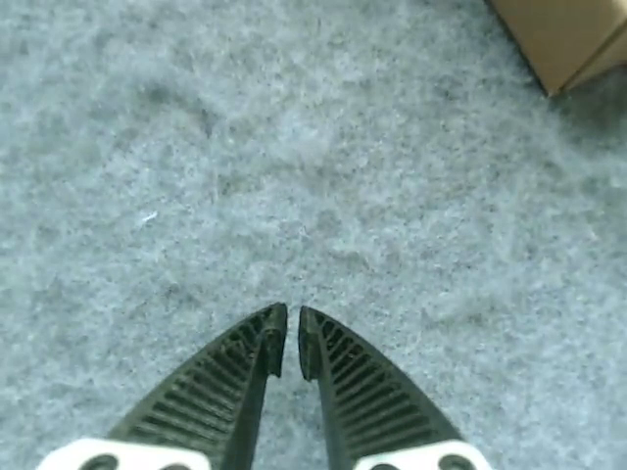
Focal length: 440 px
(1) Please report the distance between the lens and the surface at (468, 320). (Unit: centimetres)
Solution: Approx. 13.4 cm.
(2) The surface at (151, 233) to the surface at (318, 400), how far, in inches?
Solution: Approx. 2.9 in.
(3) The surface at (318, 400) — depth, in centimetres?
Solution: Approx. 13.0 cm.
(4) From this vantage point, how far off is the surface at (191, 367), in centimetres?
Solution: Approx. 9.7 cm.
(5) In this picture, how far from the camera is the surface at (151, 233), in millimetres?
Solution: Approx. 143 mm.
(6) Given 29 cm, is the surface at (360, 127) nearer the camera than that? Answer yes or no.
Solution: Yes.
